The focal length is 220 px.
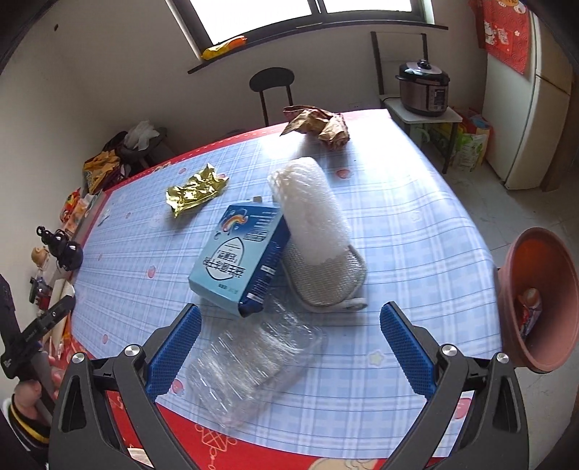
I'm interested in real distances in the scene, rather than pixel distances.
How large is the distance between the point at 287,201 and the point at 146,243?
0.399 m

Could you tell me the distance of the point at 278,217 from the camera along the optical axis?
0.919 ft

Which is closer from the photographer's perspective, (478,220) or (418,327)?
(418,327)

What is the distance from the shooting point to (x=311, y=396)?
0.205 m

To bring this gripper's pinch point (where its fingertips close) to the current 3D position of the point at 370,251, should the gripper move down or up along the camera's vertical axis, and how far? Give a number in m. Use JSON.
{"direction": "up", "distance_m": 0.022}

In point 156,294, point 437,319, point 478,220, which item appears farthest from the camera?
point 478,220

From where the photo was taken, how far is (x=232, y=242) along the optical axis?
0.971 ft

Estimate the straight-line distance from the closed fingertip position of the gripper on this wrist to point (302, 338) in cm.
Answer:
11.8

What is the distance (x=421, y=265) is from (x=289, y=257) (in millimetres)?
168

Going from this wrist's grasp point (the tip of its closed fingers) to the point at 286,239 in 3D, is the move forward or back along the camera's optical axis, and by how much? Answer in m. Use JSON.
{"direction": "forward", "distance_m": 0.135}

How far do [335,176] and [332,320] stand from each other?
240mm

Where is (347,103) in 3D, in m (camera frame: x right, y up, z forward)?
(0.379, 0.871, 1.183)

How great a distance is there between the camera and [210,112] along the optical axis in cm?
117.2

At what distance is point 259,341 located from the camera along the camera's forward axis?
0.768 ft

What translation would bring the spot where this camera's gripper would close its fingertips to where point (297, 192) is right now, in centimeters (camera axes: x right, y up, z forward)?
(0.8, 8.5, 9.2)

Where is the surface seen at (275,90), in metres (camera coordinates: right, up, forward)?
(-0.071, 0.882, 1.098)

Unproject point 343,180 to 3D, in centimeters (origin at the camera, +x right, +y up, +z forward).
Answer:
(9.4, 10.1, 35.9)

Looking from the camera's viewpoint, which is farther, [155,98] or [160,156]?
[160,156]

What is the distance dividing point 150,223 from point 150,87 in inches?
45.20

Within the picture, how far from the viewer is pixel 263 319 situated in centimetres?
24.8

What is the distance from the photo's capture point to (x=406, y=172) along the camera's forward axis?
1.037 ft

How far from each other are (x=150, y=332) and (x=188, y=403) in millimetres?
148

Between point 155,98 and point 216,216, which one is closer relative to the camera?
point 216,216

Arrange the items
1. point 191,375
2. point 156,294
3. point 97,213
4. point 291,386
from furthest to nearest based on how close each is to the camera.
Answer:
point 97,213, point 156,294, point 191,375, point 291,386

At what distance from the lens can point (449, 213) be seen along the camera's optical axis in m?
0.235

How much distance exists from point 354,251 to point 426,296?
10.5 cm

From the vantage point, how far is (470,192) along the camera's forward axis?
40.36 inches
